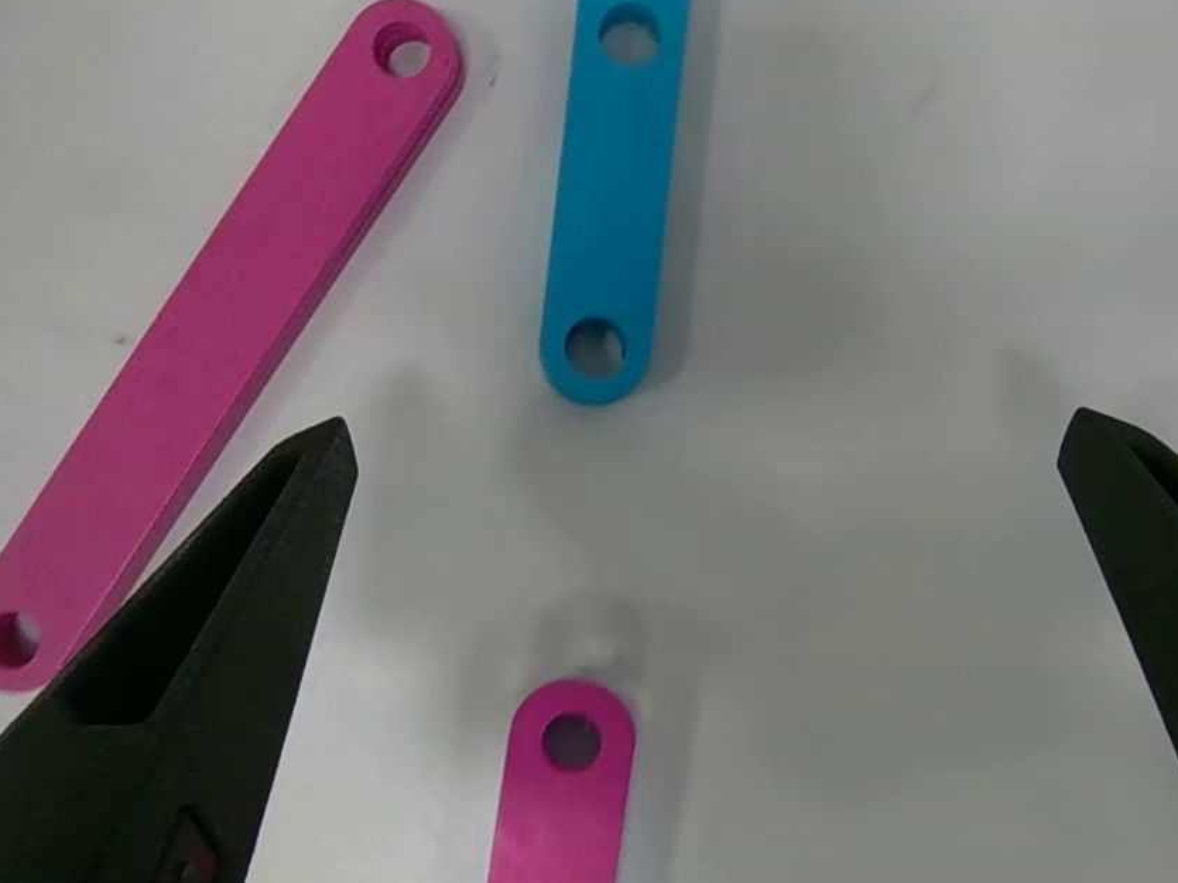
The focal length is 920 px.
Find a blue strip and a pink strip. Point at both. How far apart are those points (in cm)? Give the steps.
Blue strip: pixel (602, 298), depth ≈ 14.6 cm
Pink strip: pixel (369, 115), depth ≈ 14.5 cm
Offset in the image plane ≈ 4.7 cm
Depth offset = 14.6 − 14.5 = 0.1 cm
Total distance = √(offset in the image plane² + depth offset²) = √(4.7² + 0.1²) = 4.7 cm
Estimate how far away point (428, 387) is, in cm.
15.3
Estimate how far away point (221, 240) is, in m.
0.14
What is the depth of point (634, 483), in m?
0.15
